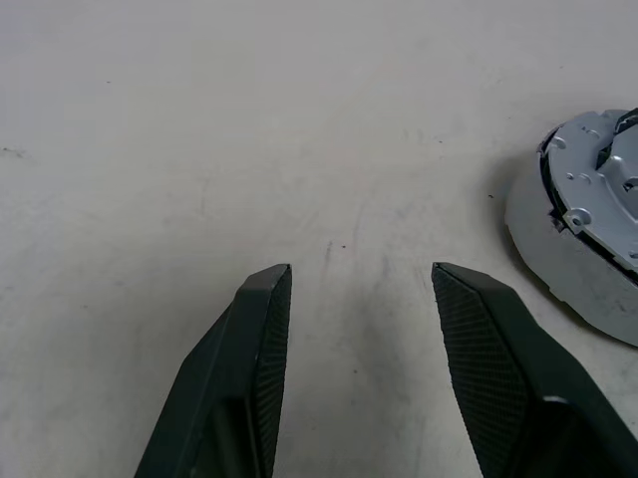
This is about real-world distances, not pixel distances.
distance from the point at (635,169) to the point at (118,216) is roughly 184mm
In this photo, of the point at (605,221) and the point at (118,216), the one closer to the camera is the point at (605,221).
Relative to the camera, the point at (241,222) sits at a depth of 151mm.
